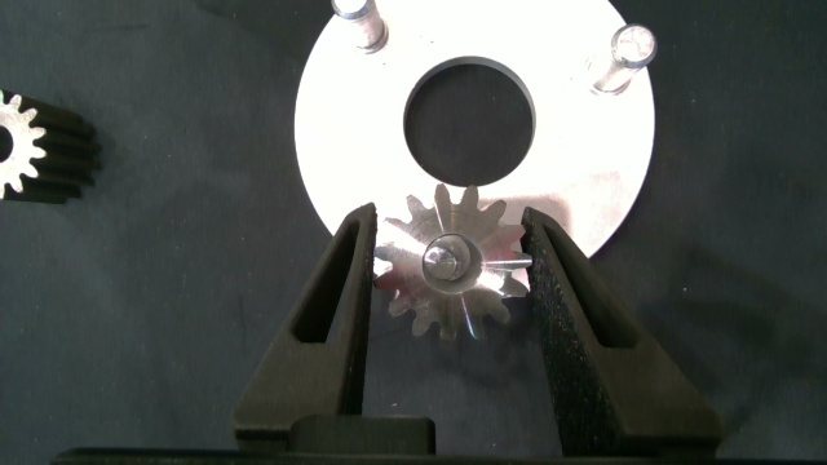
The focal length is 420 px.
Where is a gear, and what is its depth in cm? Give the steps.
Pixel: (449, 252)
Endpoints: (452, 204), (452, 339)
Apparent size = 339 - 204 = 135 px
Physical size: about 3.6 cm
Depth = focal length * physical size / apparent size = 420 * 3.6 / 135 = 11.2 cm
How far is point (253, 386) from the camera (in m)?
0.068
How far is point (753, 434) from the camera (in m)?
0.160
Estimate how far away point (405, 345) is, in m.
0.170
